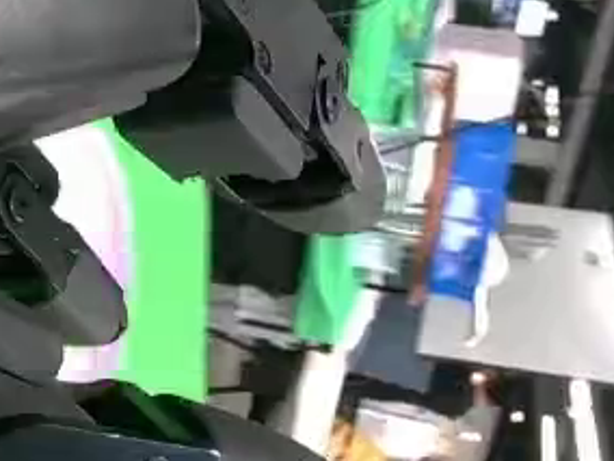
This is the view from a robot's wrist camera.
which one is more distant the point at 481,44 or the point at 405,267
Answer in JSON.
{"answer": "point at 481,44"}
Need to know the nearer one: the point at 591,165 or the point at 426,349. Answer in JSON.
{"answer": "point at 426,349"}
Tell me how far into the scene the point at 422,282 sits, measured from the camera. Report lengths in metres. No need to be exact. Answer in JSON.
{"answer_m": 1.2}
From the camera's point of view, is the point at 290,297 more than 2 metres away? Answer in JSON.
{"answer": false}
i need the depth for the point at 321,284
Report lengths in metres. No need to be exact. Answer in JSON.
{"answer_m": 1.1}
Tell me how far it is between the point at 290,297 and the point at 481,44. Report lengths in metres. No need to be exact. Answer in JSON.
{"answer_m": 1.4}
